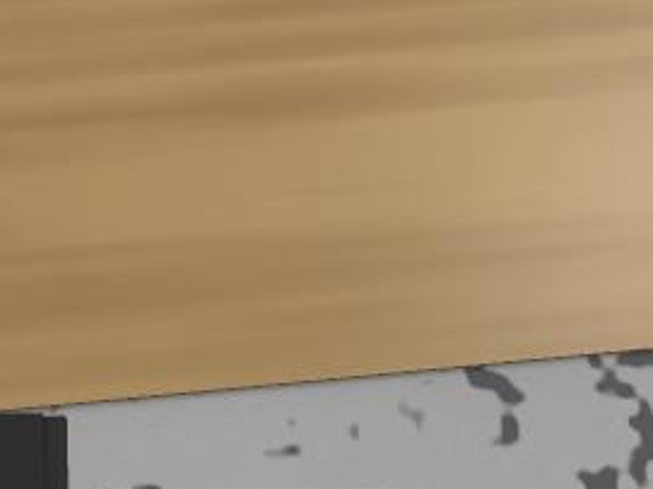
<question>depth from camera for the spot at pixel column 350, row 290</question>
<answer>21.2 cm.</answer>
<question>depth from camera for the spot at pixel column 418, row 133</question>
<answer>22.1 cm.</answer>
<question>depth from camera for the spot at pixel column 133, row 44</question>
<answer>21.7 cm.</answer>
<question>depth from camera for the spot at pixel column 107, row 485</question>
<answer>20.0 cm.</answer>
